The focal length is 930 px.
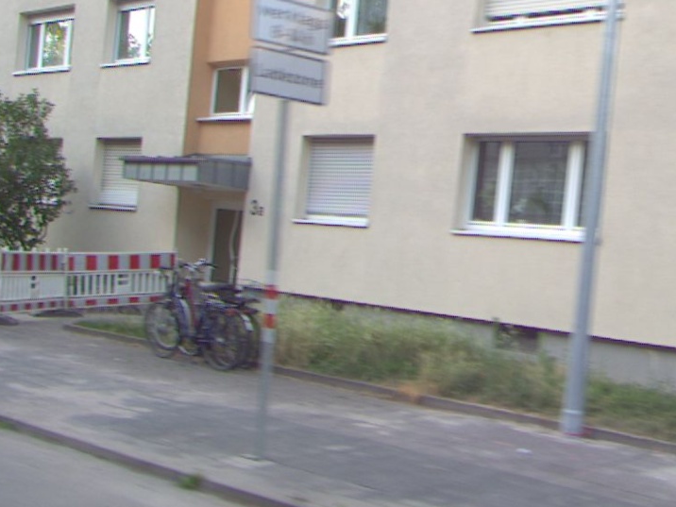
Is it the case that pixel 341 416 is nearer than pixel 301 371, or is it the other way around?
pixel 341 416

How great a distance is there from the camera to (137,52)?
21056mm

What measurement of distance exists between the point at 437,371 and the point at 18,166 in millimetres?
11196

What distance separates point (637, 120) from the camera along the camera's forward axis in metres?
11.2

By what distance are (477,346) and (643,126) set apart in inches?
132

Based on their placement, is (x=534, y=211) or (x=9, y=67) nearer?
(x=534, y=211)

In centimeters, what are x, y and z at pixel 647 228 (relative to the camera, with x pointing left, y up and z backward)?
(-377, 31, -1101)

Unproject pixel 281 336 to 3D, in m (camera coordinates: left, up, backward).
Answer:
(0.66, -0.99, -11.94)

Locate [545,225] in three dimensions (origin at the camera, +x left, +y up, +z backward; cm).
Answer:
(-290, 40, -1289)

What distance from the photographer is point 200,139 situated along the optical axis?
61.4 feet

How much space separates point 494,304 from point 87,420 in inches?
244

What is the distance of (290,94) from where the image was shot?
685cm

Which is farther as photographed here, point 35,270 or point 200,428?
point 35,270

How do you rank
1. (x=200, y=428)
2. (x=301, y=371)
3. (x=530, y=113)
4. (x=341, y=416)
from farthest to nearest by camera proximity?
(x=530, y=113)
(x=301, y=371)
(x=341, y=416)
(x=200, y=428)

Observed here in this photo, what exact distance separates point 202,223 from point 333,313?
6.62 metres

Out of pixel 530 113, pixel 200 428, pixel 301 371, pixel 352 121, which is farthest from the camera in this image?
pixel 352 121

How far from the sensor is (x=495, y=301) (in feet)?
41.8

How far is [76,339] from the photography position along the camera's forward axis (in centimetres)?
1389

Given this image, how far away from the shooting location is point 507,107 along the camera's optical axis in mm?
12821

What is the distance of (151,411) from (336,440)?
1.87m

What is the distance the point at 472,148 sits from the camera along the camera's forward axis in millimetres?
13561

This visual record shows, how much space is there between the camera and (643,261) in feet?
36.1

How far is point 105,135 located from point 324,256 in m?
7.17
